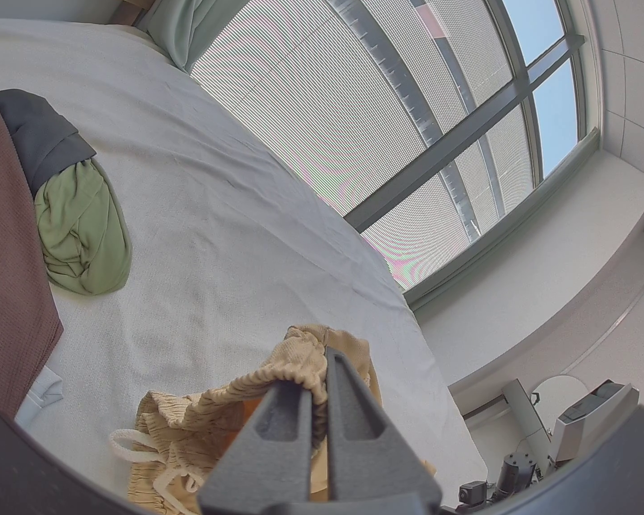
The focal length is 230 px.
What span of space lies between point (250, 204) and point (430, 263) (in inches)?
70.85

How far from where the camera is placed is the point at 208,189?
1.347 ft

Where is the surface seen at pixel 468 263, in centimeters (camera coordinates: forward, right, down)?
(184.6, 128.0, 7.3)

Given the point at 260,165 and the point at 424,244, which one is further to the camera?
the point at 424,244

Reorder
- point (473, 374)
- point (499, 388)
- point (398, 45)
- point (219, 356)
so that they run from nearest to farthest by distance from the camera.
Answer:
point (219, 356)
point (398, 45)
point (473, 374)
point (499, 388)

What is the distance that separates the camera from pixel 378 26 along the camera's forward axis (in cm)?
79.2

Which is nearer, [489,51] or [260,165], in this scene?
[260,165]

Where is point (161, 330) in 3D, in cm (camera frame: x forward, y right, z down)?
(20.6, -16.4, 8.0)

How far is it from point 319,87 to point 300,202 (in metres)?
0.632

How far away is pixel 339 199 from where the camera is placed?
1476 mm

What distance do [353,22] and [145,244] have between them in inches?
49.83

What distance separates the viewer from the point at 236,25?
66.0 centimetres

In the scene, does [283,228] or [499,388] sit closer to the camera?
[283,228]

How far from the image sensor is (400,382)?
1.928 feet

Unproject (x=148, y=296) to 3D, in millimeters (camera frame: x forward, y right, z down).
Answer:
(214, -186, 46)

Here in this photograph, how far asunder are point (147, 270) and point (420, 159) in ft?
5.080

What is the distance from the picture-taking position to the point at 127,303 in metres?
0.189

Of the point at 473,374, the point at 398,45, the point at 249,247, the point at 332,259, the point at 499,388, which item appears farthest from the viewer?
the point at 499,388

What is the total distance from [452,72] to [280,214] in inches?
54.15

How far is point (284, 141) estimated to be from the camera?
3.668ft

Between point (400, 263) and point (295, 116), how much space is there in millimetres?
1348

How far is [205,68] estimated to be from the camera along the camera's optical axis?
29.78 inches

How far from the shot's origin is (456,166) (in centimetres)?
136.0
